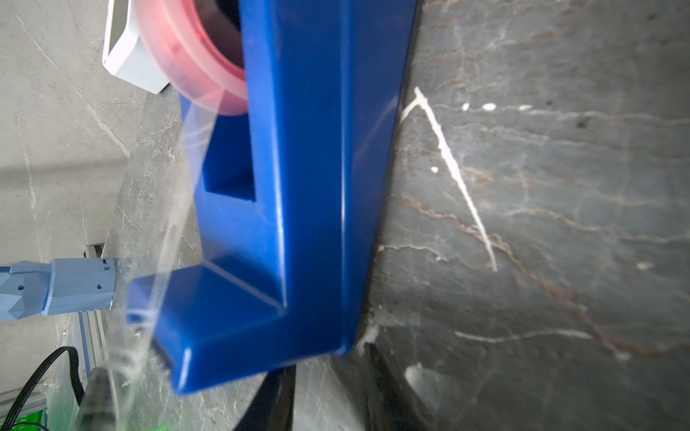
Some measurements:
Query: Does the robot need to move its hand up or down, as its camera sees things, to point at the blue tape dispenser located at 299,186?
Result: Up.
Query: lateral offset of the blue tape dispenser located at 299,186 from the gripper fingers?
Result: Left by 1.1 centimeters.
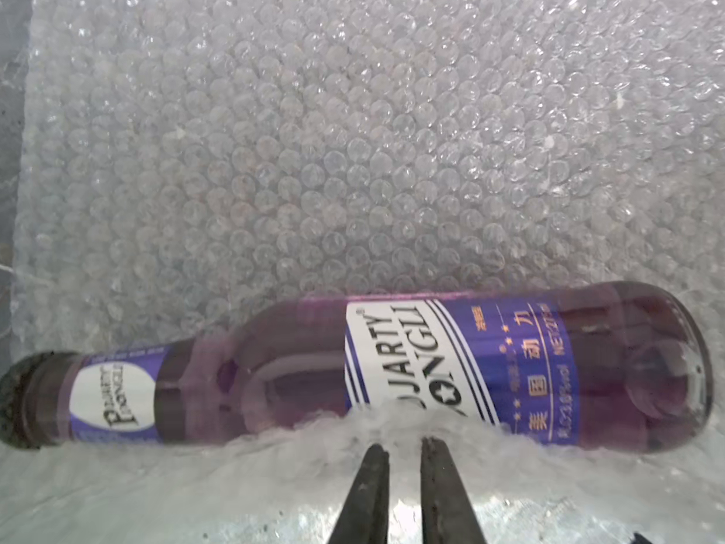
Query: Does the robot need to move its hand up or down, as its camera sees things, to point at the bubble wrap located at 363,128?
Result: Up.
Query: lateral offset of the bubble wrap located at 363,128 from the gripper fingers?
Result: Left by 1.7 centimeters.
